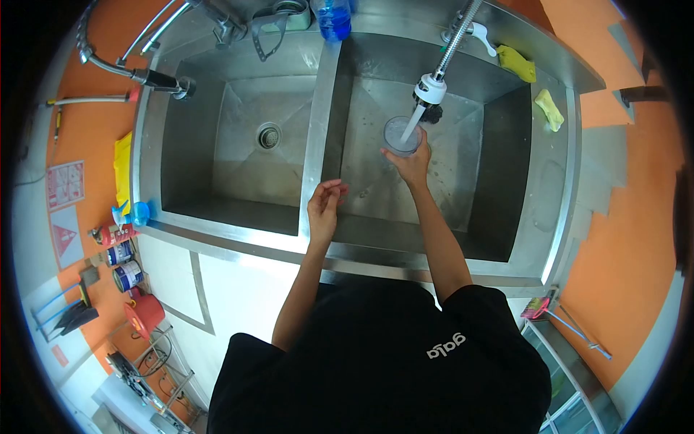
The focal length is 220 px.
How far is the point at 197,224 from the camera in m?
0.51

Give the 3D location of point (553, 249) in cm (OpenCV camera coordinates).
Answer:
(60.6, 8.6, 45.4)

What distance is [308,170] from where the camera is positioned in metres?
0.46

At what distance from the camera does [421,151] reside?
0.43m

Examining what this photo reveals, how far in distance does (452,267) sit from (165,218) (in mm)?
784

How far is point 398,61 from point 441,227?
1.655 feet

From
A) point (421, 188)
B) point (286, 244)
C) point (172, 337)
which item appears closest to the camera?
point (421, 188)

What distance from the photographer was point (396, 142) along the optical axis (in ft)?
1.47

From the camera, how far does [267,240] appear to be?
50.5 cm

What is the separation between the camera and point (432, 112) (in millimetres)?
663

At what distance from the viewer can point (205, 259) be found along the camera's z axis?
154.2 centimetres

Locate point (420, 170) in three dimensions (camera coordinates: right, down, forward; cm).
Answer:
(14.4, -10.4, 44.3)

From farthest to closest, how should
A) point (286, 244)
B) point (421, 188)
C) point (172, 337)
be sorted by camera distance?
point (172, 337) > point (286, 244) > point (421, 188)

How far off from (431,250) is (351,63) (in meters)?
0.56

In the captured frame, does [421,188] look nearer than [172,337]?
Yes

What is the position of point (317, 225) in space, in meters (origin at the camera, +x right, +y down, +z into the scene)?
(-0.063, 0.009, 0.403)

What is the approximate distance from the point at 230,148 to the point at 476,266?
3.100 ft

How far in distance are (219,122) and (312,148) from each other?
0.60 meters

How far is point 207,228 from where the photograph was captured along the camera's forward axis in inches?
20.01

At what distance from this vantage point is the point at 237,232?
0.52 m

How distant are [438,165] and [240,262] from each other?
189.3cm
